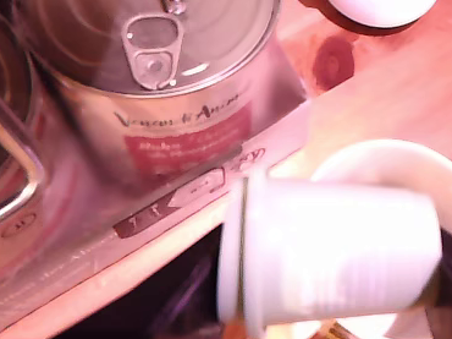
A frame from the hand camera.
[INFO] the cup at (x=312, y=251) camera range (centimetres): 9.8
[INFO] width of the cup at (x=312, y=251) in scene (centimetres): 2.5
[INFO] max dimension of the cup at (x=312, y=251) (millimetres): 39
